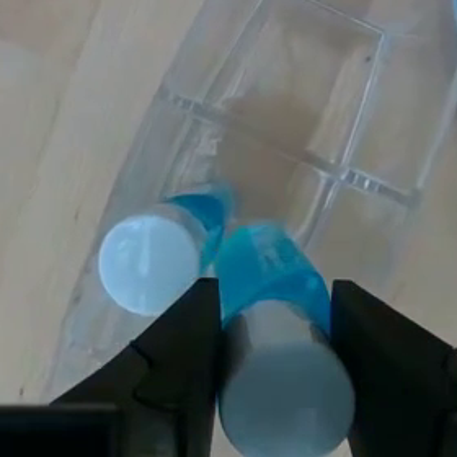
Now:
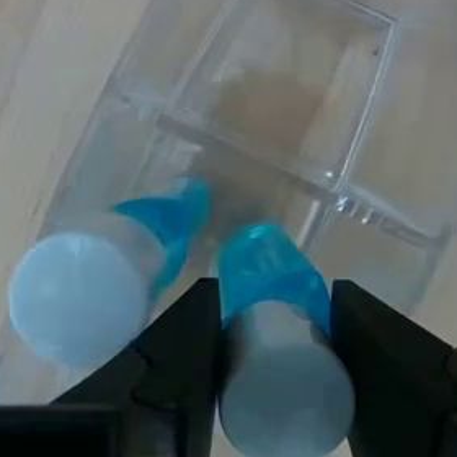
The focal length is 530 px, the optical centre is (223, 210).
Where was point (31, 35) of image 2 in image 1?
[75, 69]
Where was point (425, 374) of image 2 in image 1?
on the gripper
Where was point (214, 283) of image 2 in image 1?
on the gripper
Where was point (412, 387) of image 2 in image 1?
on the gripper
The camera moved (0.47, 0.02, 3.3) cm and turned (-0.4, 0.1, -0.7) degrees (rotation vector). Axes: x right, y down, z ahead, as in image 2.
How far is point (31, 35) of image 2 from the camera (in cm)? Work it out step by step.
Match in image 1: (75, 69)
Lens distortion: small
With the camera's turn undone = (75, 69) rotated by (0.4, -0.1, 0.7) degrees = (75, 63)
Shift in x = 75 - 31 = 44 px
Pixels from centre = 75 - 223 = -148 px
Depth = (focal length × move right - pixels from centre × move ahead) / shift = (530 × 0.47 - (-148) × 3.3) / 44 = (249.1 - (-488.4)) / 44 = 737.5 / 44 = 16.8 cm
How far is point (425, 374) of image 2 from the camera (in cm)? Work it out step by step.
Match in image 1: it moves with the camera, so can't triangulate
Depth by eye ≈ 6.7 cm
